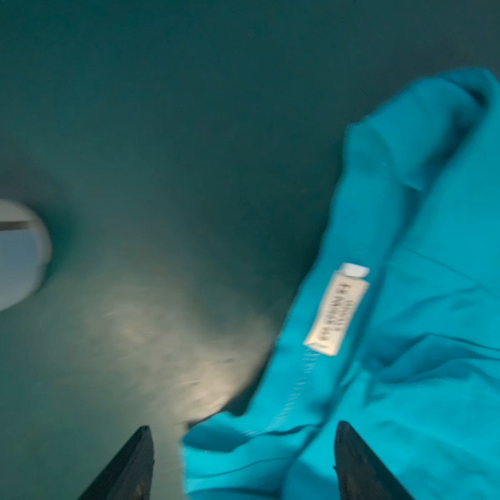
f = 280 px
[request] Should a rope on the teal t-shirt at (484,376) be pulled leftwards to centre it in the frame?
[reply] yes
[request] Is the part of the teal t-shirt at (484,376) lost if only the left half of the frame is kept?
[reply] yes
